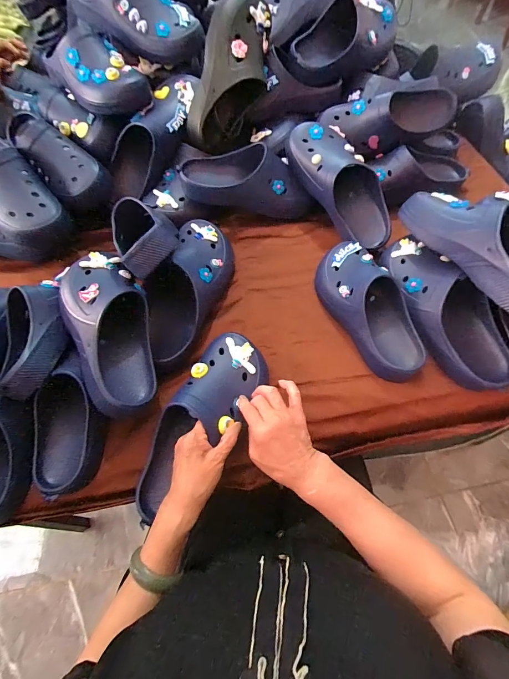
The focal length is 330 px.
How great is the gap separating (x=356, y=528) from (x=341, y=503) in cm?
2.9

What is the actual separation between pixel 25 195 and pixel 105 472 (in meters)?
0.54

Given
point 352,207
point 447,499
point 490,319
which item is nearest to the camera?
point 490,319

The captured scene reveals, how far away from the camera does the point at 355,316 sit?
0.52 metres

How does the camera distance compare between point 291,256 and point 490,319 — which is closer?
point 490,319

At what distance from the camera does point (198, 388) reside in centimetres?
45.5

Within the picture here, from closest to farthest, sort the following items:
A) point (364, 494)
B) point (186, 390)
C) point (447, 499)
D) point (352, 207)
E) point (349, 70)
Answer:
1. point (364, 494)
2. point (186, 390)
3. point (352, 207)
4. point (349, 70)
5. point (447, 499)

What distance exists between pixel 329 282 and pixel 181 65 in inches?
22.74

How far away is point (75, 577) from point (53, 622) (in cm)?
10.4

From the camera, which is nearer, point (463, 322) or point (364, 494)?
point (364, 494)

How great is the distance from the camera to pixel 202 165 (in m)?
0.68

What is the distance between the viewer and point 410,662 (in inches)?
8.85

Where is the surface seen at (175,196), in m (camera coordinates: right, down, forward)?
(-0.167, -0.302, 0.691)

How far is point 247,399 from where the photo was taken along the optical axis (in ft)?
1.50

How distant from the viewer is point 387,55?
746 mm

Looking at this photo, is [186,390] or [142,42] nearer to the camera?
[186,390]

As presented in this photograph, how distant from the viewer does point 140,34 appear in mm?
654

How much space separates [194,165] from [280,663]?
29.35 inches

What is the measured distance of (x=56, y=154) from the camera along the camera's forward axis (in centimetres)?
66.0

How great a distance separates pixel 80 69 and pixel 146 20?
161 mm

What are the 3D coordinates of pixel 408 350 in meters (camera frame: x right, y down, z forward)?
(0.241, 0.018, 0.511)

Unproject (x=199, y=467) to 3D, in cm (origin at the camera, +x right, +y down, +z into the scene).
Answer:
(-6.5, 15.3, 39.0)

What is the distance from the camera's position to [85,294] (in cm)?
46.6
